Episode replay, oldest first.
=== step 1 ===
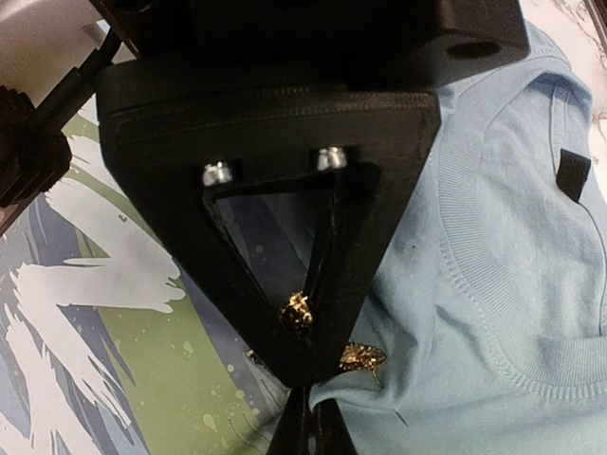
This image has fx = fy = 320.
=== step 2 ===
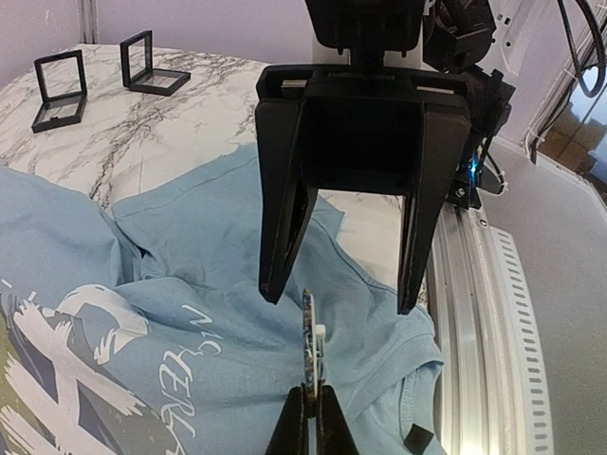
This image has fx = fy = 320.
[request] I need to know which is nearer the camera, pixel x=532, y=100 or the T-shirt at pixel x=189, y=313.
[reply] the T-shirt at pixel x=189, y=313
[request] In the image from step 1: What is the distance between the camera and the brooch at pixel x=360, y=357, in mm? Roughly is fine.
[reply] 95 mm
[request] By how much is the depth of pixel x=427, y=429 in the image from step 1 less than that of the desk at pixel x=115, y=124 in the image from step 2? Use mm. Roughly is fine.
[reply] 230 mm
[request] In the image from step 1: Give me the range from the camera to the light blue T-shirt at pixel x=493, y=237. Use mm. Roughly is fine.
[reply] 110 mm
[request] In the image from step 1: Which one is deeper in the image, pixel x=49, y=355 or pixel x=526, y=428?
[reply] pixel x=49, y=355
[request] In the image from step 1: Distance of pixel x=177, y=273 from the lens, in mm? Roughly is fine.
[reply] 118 mm
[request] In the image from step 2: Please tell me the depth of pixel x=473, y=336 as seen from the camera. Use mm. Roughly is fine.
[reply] 242 mm
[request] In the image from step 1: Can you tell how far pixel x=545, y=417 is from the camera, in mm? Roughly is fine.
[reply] 86 mm
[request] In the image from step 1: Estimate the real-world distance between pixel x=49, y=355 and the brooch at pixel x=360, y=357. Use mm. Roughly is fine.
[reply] 142 mm
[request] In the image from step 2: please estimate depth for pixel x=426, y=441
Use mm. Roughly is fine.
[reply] 155 mm
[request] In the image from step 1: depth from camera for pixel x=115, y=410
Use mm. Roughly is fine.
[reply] 101 mm
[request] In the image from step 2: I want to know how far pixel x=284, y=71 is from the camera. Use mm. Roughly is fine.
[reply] 137 mm
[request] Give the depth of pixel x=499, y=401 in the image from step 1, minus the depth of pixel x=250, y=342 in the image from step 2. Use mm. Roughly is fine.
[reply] -96 mm
